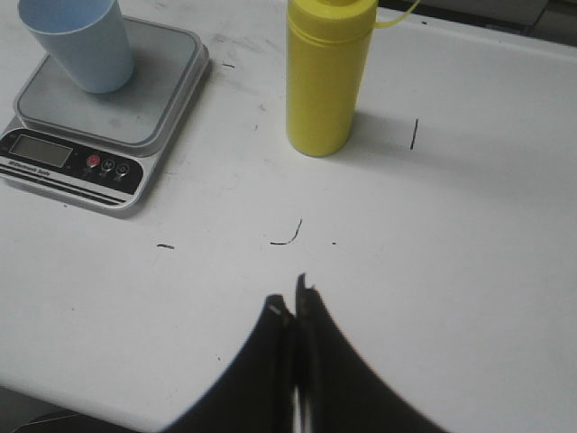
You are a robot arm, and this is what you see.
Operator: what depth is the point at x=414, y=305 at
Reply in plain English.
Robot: In camera coordinates, the point at x=414, y=305 has a depth of 36.8 centimeters.
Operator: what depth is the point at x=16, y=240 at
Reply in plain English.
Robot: From where the picture was taken, the point at x=16, y=240 is about 39.1 centimeters away.
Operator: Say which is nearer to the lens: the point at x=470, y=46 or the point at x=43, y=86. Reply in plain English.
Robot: Between the point at x=470, y=46 and the point at x=43, y=86, the one more in the foreground is the point at x=43, y=86.
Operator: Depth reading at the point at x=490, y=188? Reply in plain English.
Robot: The camera is separated from the point at x=490, y=188 by 41.8 centimeters.
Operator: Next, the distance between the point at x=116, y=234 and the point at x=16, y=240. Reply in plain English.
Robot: Between the point at x=116, y=234 and the point at x=16, y=240, the distance is 8.6 centimeters.
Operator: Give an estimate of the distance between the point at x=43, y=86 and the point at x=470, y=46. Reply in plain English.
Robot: The distance from the point at x=43, y=86 to the point at x=470, y=46 is 44.2 centimeters.
